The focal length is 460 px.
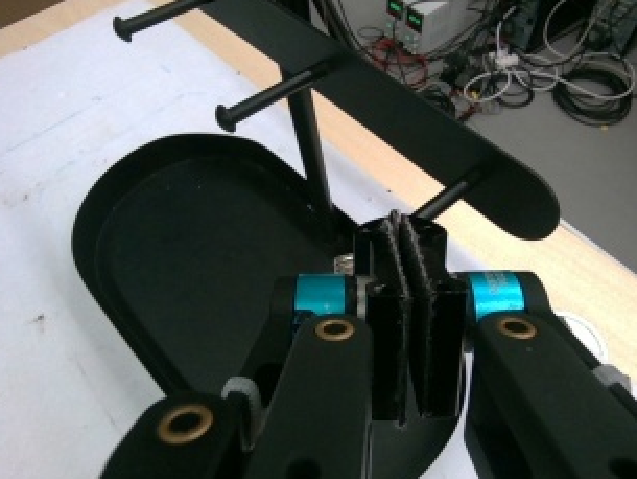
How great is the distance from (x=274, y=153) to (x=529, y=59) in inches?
52.80

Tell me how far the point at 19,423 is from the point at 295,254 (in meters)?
0.196

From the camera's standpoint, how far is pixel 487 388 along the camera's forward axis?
0.066 meters

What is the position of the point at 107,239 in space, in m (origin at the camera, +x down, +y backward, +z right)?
(0.000, -0.343, -0.154)

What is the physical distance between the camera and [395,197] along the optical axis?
34.9 cm

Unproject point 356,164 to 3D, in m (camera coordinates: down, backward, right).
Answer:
(-0.061, -0.369, 0.031)

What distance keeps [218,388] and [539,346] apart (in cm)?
24.9

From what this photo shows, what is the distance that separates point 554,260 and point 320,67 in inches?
10.30

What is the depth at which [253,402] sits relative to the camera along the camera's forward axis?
69 mm

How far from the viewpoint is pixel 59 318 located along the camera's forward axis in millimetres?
316

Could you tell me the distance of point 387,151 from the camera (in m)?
0.375

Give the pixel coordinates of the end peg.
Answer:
(450, 199)

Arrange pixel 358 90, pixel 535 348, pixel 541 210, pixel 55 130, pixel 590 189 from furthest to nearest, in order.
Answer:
pixel 590 189, pixel 55 130, pixel 358 90, pixel 541 210, pixel 535 348

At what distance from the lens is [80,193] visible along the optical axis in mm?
373

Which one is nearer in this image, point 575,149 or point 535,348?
point 535,348

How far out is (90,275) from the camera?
12.52 inches

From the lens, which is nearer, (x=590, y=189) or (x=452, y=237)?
(x=452, y=237)

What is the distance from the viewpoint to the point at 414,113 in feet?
0.444
